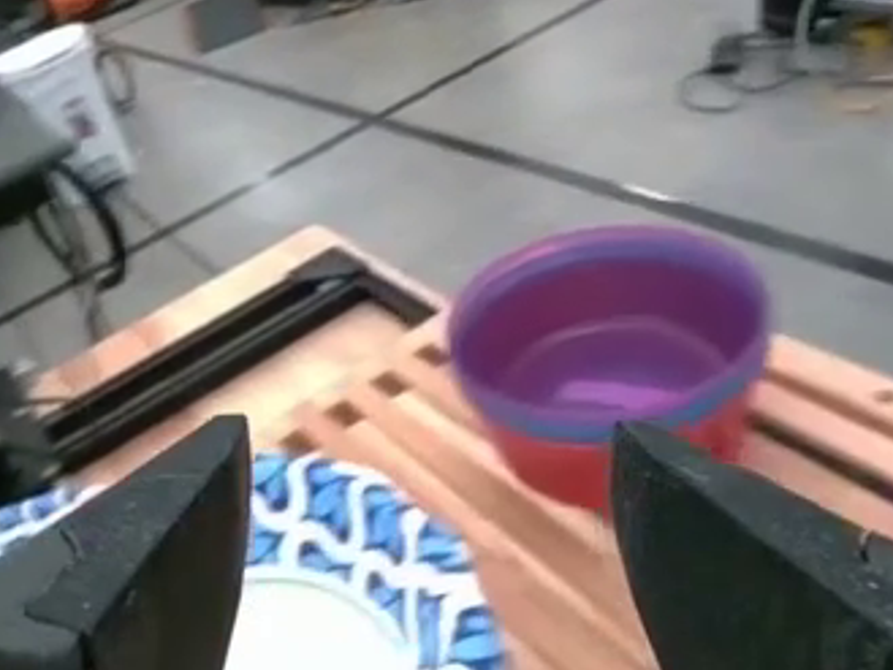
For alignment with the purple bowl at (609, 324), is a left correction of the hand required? No
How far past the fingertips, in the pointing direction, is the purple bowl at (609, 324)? 10.4 in more.
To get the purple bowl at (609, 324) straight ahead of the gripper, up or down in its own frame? Shift down.
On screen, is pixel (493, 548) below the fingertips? Yes.
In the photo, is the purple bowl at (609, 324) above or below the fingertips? In the photo, the purple bowl at (609, 324) is above the fingertips.
